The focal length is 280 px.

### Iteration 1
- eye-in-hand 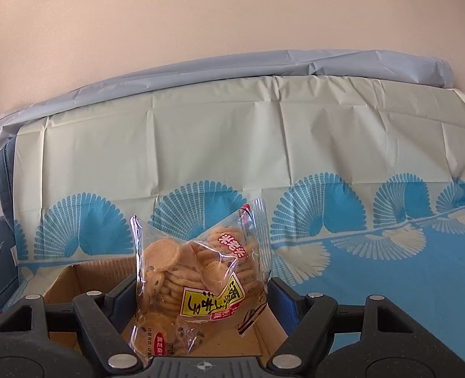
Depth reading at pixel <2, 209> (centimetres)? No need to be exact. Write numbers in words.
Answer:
Fifty-seven centimetres
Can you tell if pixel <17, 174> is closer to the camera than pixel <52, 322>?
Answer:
Nope
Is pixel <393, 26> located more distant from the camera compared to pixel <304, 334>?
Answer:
Yep
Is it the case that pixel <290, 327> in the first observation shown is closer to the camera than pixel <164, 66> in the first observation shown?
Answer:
Yep

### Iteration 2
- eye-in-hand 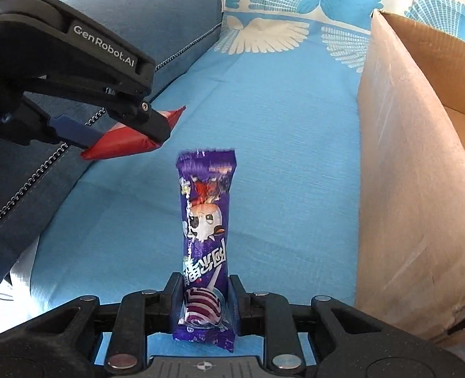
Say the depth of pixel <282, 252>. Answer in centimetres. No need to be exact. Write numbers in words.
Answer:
Twenty centimetres
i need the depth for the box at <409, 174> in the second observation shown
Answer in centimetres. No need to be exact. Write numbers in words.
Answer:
Twelve centimetres

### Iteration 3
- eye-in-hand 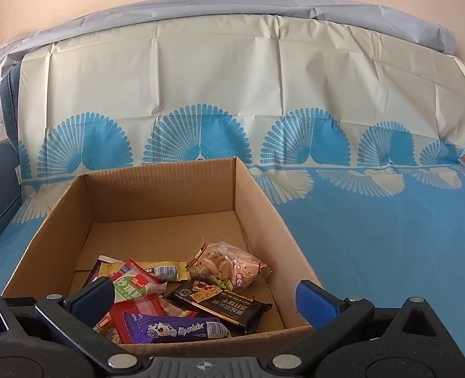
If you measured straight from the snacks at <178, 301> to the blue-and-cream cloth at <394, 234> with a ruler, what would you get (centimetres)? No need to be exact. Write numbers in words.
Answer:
Forty-three centimetres
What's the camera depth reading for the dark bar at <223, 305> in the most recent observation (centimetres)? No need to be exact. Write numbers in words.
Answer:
Twenty-eight centimetres
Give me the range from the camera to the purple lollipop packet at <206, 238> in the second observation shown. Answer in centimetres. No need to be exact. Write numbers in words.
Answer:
Twelve centimetres
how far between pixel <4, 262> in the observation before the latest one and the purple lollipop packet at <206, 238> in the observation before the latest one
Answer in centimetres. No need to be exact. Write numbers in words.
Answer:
Nineteen centimetres
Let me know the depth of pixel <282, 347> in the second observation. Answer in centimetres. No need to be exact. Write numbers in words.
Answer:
Six centimetres
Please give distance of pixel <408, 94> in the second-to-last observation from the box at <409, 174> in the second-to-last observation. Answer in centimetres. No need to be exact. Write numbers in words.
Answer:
Five centimetres
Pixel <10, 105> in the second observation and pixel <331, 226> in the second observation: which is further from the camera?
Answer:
Pixel <331, 226> in the second observation
